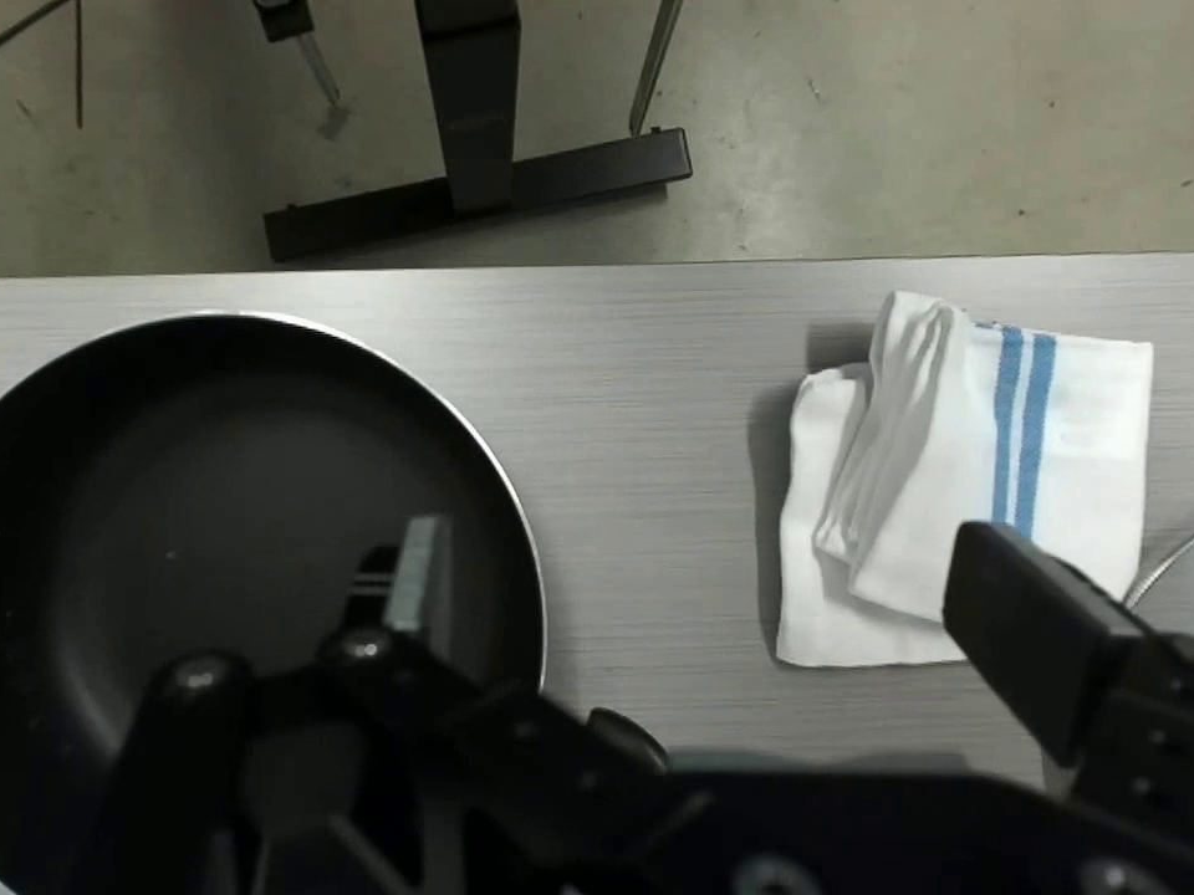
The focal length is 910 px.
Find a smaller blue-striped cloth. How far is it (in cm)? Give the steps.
Pixel: (1001, 436)
Edges: (855, 442), (1143, 503)
Apparent size = √((1143 - 855)² + (503 - 442)²) = 294 px
Physical size ≈ 14.7 cm
Distance from the camera = focal length × physical size / apparent size = 910 × 14.7 / 294 = 45.5 cm
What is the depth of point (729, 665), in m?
0.456
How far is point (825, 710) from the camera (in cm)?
45.7
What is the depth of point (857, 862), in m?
0.083
